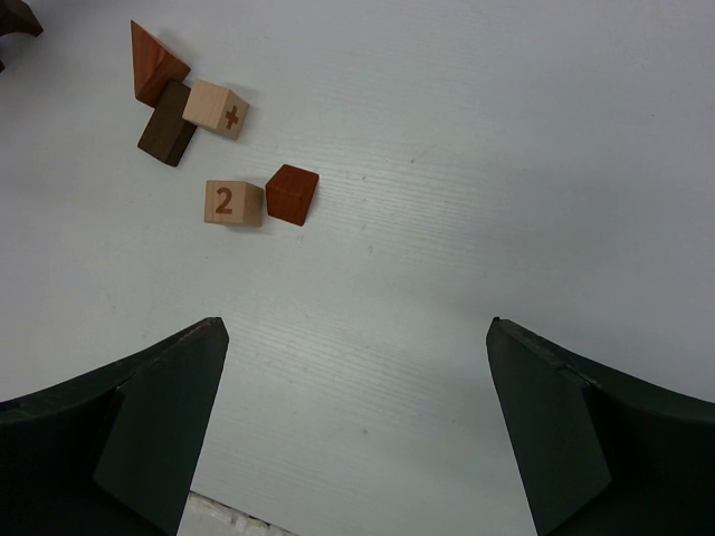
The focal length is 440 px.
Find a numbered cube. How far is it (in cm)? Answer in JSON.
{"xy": [235, 201], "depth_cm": 30.2}
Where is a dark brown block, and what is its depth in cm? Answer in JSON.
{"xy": [292, 187], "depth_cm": 30.6}
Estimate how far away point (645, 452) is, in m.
0.066
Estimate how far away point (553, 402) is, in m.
0.098
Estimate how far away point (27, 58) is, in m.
0.373
